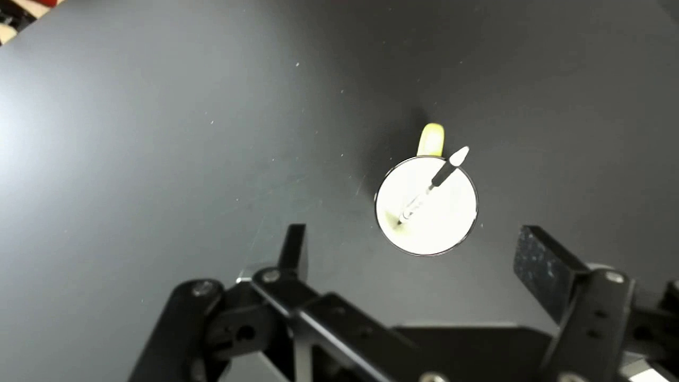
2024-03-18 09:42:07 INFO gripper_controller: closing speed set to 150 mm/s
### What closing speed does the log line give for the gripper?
150 mm/s

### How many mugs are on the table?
One mug

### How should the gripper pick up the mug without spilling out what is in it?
Grip it gently by the handle or rim and keep it upright while lifting.

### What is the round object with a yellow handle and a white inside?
A mug

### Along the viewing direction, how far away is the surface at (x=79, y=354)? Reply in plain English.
The distance between the lens and the surface at (x=79, y=354) is 20.0 inches.

